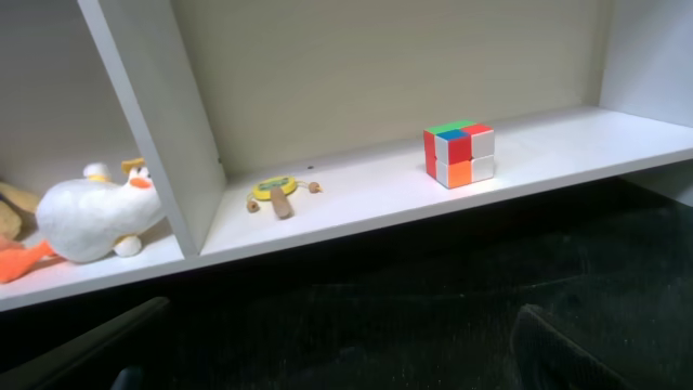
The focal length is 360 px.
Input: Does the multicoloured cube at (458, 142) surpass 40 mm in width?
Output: Yes.
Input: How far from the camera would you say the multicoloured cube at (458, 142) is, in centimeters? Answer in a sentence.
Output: The distance between the lens and the multicoloured cube at (458, 142) is 32.6 cm.
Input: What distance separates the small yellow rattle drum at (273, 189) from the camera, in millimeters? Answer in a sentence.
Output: The camera sees the small yellow rattle drum at (273, 189) at a depth of 397 mm.
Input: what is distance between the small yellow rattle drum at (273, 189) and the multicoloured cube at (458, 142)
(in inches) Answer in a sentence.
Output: The estimated distance from the multicoloured cube at (458, 142) to the small yellow rattle drum at (273, 189) is 8.0 in.
